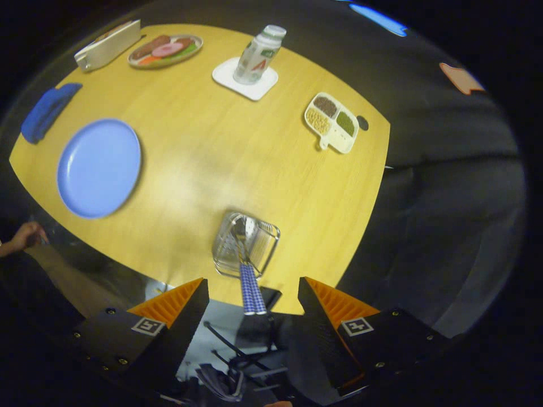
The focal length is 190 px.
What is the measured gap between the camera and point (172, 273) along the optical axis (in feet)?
0.972

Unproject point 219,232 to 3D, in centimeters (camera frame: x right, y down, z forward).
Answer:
(-9.6, 6.2, 33.1)

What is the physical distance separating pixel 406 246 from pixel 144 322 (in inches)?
29.58

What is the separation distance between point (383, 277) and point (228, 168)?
687mm

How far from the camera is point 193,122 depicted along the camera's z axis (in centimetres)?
31.7

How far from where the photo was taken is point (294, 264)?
0.391 metres

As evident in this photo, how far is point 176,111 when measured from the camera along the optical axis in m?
0.302

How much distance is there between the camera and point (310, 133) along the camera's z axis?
41.0cm

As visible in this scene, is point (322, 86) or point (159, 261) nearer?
point (159, 261)

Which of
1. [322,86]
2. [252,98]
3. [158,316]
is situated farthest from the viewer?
[322,86]

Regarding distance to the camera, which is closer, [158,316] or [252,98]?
[158,316]

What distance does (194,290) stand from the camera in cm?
11.1

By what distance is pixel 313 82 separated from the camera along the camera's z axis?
0.428 meters

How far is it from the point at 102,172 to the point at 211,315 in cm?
134.5

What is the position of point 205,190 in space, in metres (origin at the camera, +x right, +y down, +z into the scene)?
(-0.122, -0.029, 0.327)

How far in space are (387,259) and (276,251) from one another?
500 mm

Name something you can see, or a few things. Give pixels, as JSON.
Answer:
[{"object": "round blue plate", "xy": [98, 168]}, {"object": "bottle", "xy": [259, 53]}, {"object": "cutlery handles", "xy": [251, 291]}, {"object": "wire cutlery holder", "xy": [246, 244]}]

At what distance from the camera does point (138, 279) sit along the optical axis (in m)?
0.427
